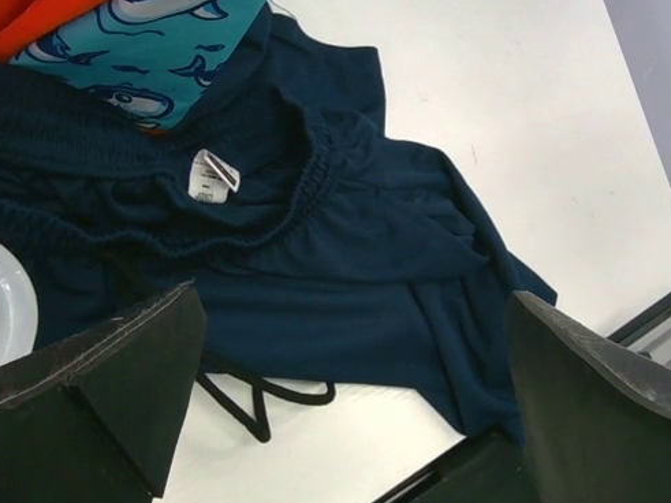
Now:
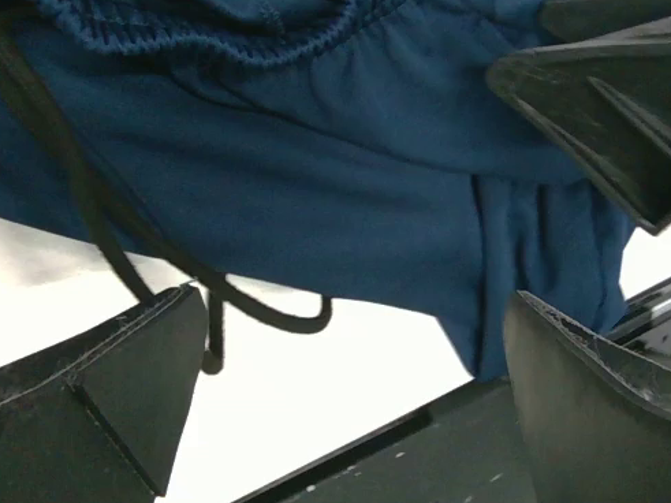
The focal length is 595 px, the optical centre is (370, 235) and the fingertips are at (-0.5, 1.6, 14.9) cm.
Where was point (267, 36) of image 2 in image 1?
[253, 231]
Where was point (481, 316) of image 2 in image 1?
[448, 383]
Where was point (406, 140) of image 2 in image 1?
[353, 270]
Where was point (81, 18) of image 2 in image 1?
[163, 244]
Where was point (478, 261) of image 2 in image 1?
[430, 341]
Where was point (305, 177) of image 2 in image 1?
[295, 306]
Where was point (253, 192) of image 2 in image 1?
[269, 321]
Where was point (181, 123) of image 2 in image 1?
[217, 290]
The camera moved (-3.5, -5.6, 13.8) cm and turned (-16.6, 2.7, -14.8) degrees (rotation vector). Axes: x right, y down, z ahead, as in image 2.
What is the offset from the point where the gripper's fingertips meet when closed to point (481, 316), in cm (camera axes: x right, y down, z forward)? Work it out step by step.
Match in image 1: (448, 383)
Lens distortion: small
With the camera's turn undone = (448, 383) rotated by (16.6, -2.7, 14.8) degrees = (401, 220)
Disparity in y = 220 − 316 = -96 px
Pixels from centre = 220 − 235 = -15 px
Depth = (focal length × move down − pixels from centre × move ahead) / disparity = (595 × (-5.6) − (-15) × 13.8) / (-96) = (-3332 − (-207)) / (-96) = -3125 / (-96) = 32.6 cm
Right of the camera = (x − centre x) × depth / focal length = (481 − 370) × 32.6 / 595 = 6.1 cm
Down from the camera = (y − centre y) × depth / focal length = (316 − 235) × 32.6 / 595 = 4.4 cm
From the fingertips = (right, down, depth) − fingertips = (6.1, 4.4, 32.6) − (-0.5, 1.6, 14.9) = (6.6, 2.8, 17.7) cm
Between the fingers? no
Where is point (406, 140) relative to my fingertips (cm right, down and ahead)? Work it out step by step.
Match in image 1: (353, 270)
Lens distortion: small
With the camera's turn undone = (353, 270) rotated by (16.6, -2.7, 14.8) degrees = (338, 87)
Disparity in x = 338 − 406 = -68 px
Pixels from centre = 338 − 370 = -32 px
Depth = (focal length × move right − pixels from centre × move ahead) / disparity = (595 × (-3.5) − (-32) × 13.8) / (-68) = (-2082.5 − (-441.6)) / (-68) = -1640.9 / (-68) = 24.1 cm
Right of the camera = (x − centre x) × depth / focal length = (406 − 370) × 24.1 / 595 = 1.5 cm
Down from the camera = (y − centre y) × depth / focal length = (140 − 235) × 24.1 / 595 = -3.8 cm
From the fingertips = (right, down, depth) − fingertips = (1.5, -3.8, 24.1) − (-0.5, 1.6, 14.9) = (2.0, -5.4, 9.2) cm
Between the fingers? no
